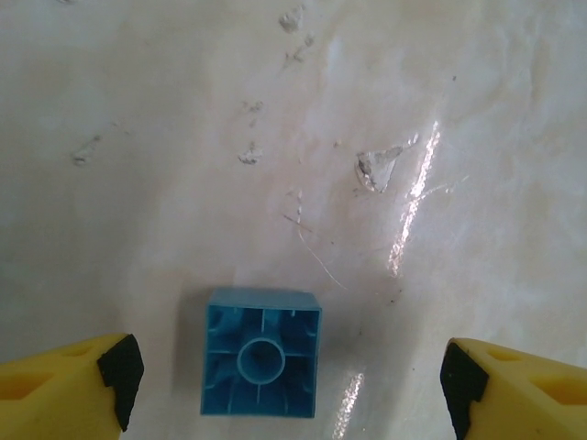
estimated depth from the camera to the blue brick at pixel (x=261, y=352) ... 10.7 centimeters
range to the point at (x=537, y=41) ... 12.6 centimeters
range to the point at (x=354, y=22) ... 12.1 centimeters
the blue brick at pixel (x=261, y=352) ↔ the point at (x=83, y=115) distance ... 9.5 centimeters
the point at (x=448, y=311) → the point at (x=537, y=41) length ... 10.0 centimeters
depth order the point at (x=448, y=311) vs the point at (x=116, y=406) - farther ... The point at (x=448, y=311)
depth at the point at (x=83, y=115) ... 11.6 centimeters
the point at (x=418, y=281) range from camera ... 12.6 centimeters
